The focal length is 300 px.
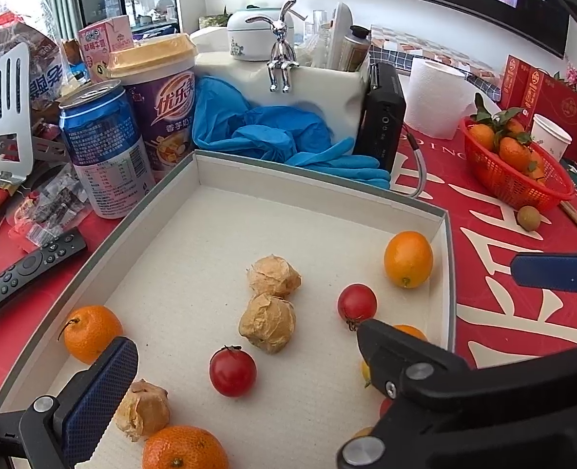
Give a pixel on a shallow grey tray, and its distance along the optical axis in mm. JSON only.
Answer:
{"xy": [445, 263], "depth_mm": 171}

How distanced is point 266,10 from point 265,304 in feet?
0.750

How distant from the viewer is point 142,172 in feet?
0.737

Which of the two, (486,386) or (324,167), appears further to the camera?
(324,167)

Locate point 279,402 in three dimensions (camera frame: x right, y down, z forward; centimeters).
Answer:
(-0.3, 8.5, 13.6)

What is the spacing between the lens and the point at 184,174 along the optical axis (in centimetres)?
23.1

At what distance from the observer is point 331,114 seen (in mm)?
249

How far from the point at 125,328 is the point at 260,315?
0.089 meters

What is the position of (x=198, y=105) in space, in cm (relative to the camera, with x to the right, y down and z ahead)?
(-7.9, -11.8, 24.5)

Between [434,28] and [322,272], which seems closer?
[322,272]

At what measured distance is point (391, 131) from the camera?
24.7 centimetres

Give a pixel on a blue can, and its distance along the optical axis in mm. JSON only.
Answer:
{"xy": [104, 150], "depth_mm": 187}

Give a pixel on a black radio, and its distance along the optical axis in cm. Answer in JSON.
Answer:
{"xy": [382, 121], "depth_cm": 24.3}

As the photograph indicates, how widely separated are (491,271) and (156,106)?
30.9 cm

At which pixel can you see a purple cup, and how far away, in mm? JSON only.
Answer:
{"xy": [167, 107], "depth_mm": 223}

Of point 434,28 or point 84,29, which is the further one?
point 434,28

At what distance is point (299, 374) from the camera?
0.148 meters

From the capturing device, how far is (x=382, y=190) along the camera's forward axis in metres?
0.208

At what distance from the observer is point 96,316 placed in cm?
13.3

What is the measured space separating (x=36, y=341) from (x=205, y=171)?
0.187 meters

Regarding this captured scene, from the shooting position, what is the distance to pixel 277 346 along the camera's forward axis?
145 mm

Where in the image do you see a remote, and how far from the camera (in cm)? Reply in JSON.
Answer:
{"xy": [16, 280], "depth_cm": 16.0}
